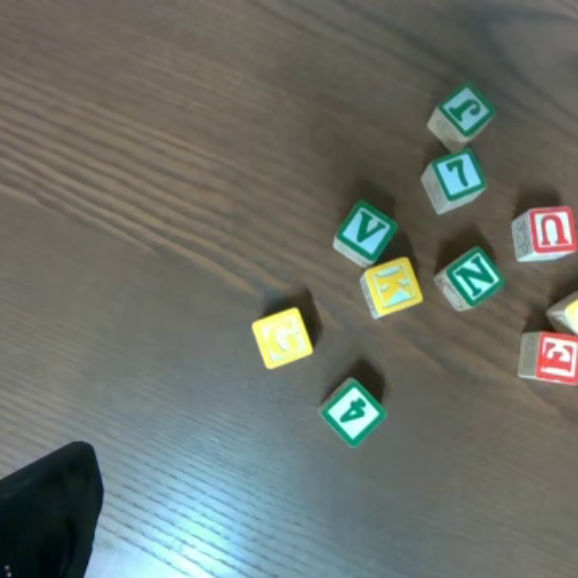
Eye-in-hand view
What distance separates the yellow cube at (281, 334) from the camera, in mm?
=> Around 318 mm
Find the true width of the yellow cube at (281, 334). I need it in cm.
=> Around 3 cm
